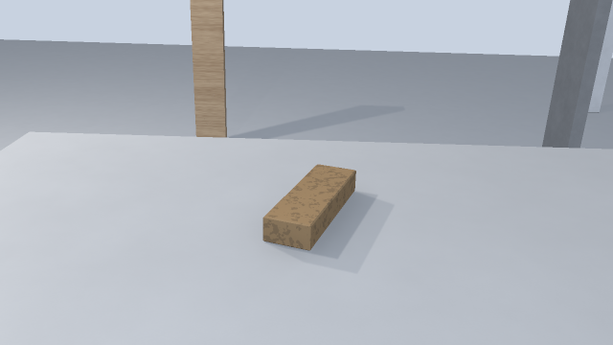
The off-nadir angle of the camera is 68 deg.
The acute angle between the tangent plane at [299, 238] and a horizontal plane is 90 deg.
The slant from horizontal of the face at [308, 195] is 0 deg.
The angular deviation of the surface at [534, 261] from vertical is 90 deg.
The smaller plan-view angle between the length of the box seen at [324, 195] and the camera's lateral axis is 70 deg.
